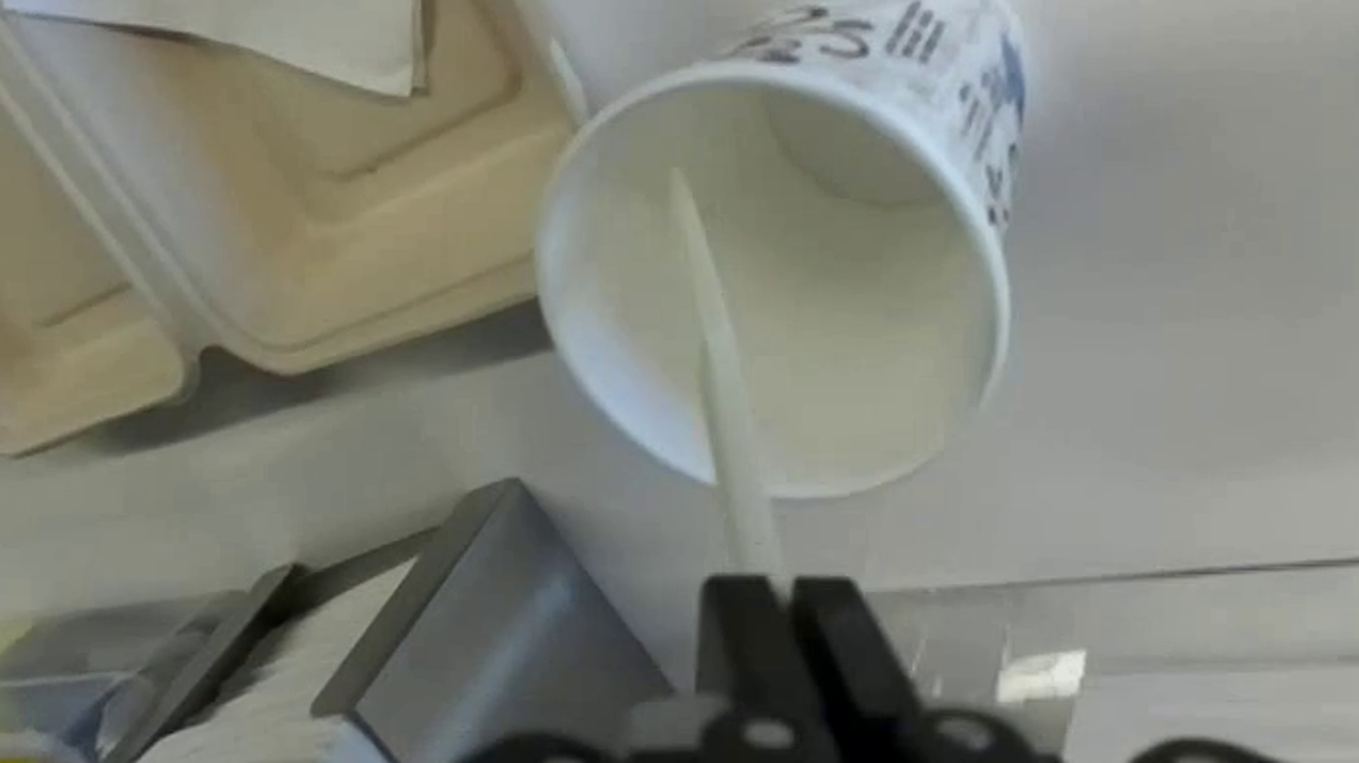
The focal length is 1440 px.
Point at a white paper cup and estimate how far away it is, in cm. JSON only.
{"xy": [884, 246], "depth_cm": 29.6}
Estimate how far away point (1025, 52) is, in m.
0.33
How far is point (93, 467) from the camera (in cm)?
57.1
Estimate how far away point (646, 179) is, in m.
0.28
